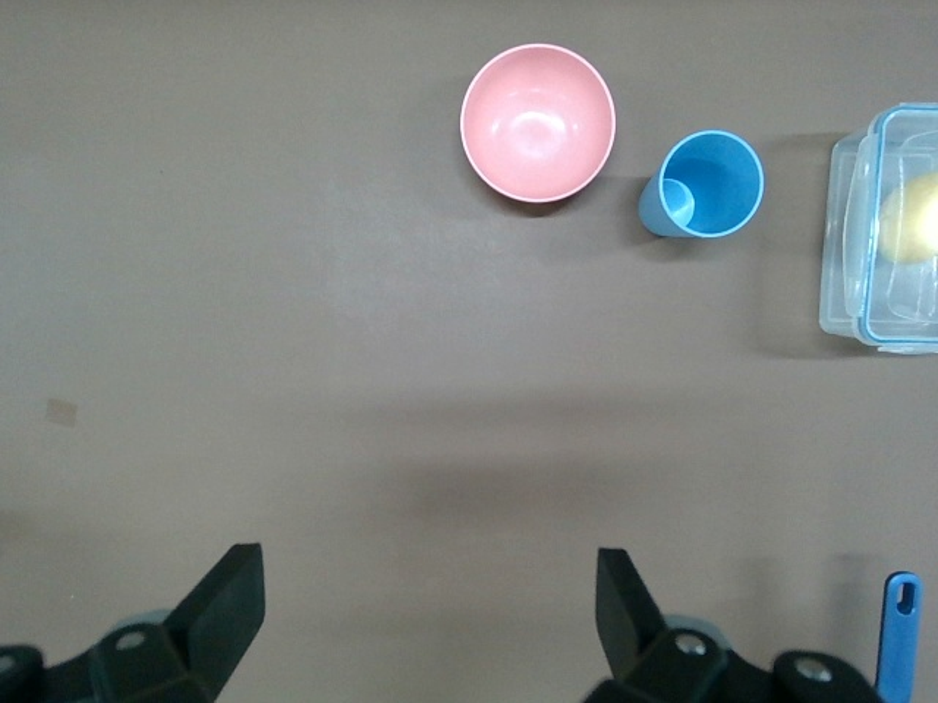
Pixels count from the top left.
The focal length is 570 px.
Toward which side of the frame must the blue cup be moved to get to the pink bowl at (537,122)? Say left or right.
left
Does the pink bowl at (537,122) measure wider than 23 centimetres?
nope
